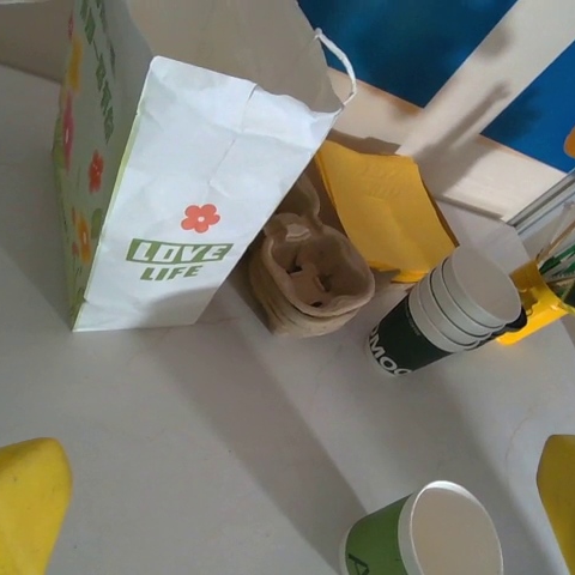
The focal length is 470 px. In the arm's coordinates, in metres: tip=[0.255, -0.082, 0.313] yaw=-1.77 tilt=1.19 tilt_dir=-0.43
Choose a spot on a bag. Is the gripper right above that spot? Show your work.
Bag: pixel (199, 104)
Spot straight below the gripper: below the picture
Offset right in the picture ≈ -0.028 m
Offset up in the picture ≈ 0.188 m
Picture right, in the arm's axes = (cos(yaw), sin(yaw)) = (cos(-1.77), sin(-1.77)) = (-0.198, -0.980)
Picture up, in the arm's axes = (-sin(yaw), cos(yaw)) = (0.980, -0.198)
Move = offset right · picture right + offset up · picture up = -0.028 · (-0.198, -0.980) + 0.188 · (0.980, -0.198) = (0.190, -0.010) m
New position = tip + move = (0.255, -0.082) + (0.190, -0.010) = (0.445, -0.092) m
Distance to move = √(0.190² + (-0.010)²) = 0.190 m
Lined up (within 0.02 m)? 0.190 ≥ 0.02, so no
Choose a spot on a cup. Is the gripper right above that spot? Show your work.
Cup: pixel (435, 532)
Spot straight below the gripper: below the picture
Offset right in the picture ≈ 0.240 m
Offset up in the picture ≈ 0.048 m
Picture right, in the arm's axes = (cos(yaw), sin(yaw)) = (cos(-1.77), sin(-1.77)) = (-0.198, -0.980)
Picture up, in the arm's axes = (-sin(yaw), cos(yaw)) = (0.980, -0.198)
Move = offset right · picture right + offset up · picture up = 0.240 · (-0.198, -0.980) + 0.048 · (0.980, -0.198) = (0.000, -0.245) m
New position = tip + move = (0.255, -0.082) + (0.000, -0.245) = (0.255, -0.327) m
Distance to move = √(0.000² + (-0.245)²) = 0.245 m
Lined up (within 0.02 m)? 0.245 ≥ 0.02, so no
